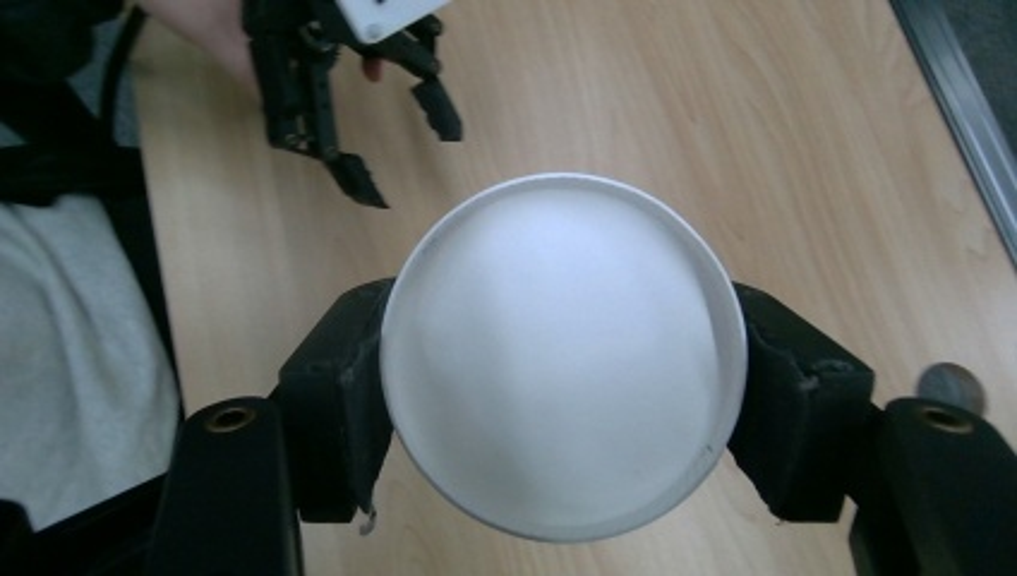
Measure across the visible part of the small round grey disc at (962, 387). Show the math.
Real size ≈ 4.4 cm
Opposite edges: (922, 375), (984, 395)
Size in pixels = √((984 - 922)² + (395 - 375)²) = 65 px
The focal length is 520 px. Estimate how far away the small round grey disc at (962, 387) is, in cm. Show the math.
Distance = focal length × real size / size in pixels = 520 × 4.4 / 65 = 35.2 cm
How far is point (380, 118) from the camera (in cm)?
39.4
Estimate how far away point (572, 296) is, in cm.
8.2
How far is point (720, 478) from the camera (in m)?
0.352
